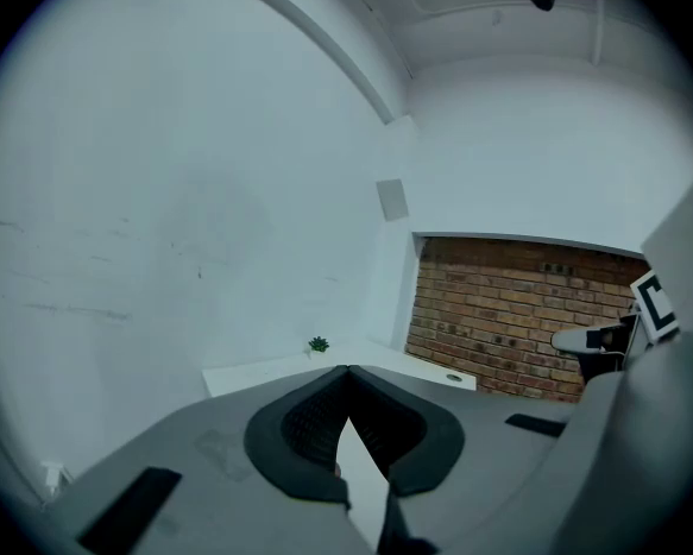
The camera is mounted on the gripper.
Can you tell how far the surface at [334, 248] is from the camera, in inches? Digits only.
28.0
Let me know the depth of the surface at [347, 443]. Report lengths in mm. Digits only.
262
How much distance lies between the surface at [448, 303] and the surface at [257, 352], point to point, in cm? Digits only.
95.2
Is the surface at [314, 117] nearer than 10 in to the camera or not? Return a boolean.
False
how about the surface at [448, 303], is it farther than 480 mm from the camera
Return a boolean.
True
